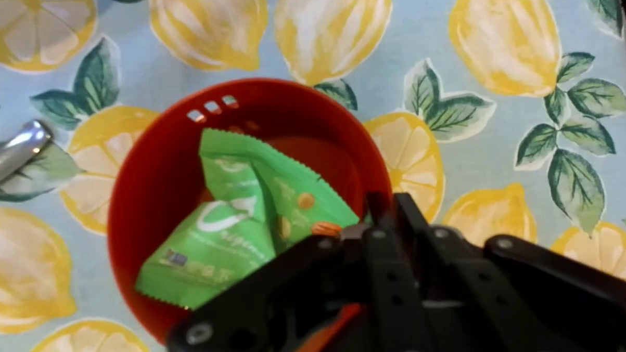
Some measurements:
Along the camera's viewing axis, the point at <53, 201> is 22 centimetres out.
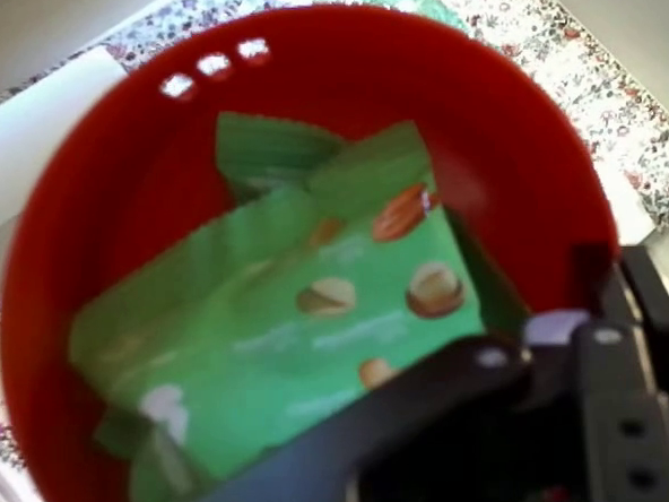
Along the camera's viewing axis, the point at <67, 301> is 18 centimetres out.
